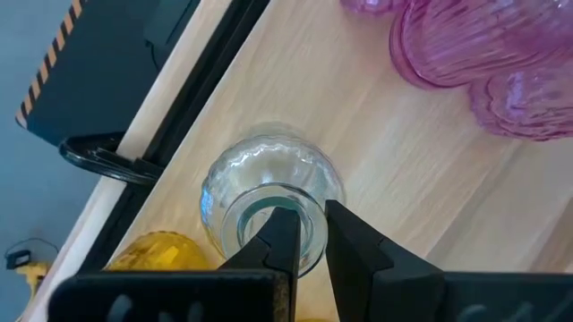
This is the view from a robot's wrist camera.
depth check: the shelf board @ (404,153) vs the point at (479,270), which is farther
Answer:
point at (479,270)
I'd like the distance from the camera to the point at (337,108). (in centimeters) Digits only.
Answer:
19.9
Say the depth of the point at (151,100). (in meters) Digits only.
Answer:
0.224
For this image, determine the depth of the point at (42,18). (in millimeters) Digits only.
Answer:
1007
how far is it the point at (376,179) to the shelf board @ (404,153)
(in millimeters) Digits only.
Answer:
27
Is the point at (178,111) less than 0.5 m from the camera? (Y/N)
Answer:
Y
